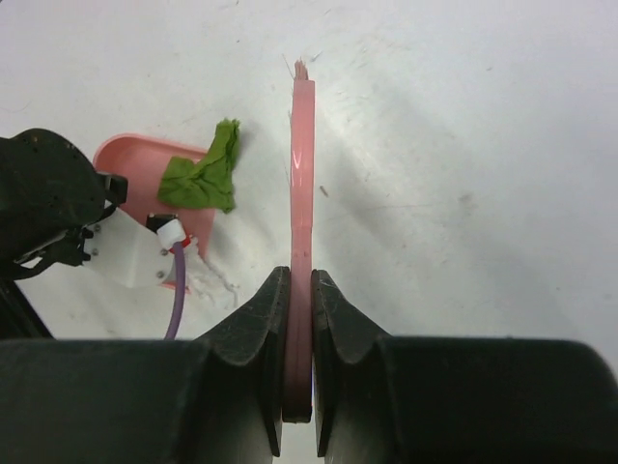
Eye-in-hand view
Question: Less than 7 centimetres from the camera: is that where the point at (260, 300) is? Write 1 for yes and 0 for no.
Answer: 0

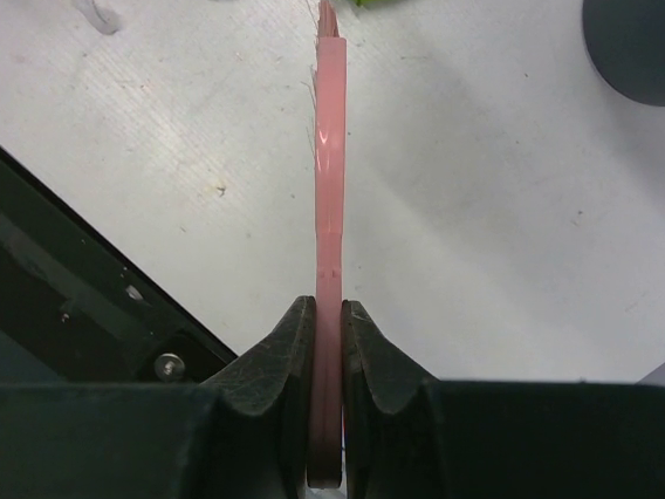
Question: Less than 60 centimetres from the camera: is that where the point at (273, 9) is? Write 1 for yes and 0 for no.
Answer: 1

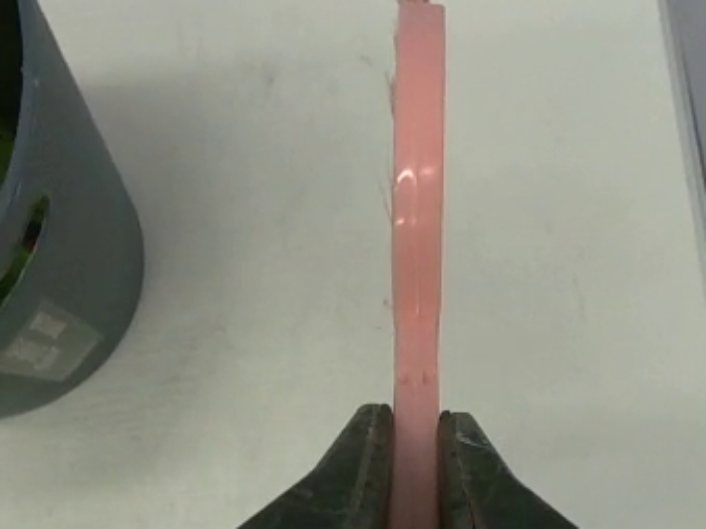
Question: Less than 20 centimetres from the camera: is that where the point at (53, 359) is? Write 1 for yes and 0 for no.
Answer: 0

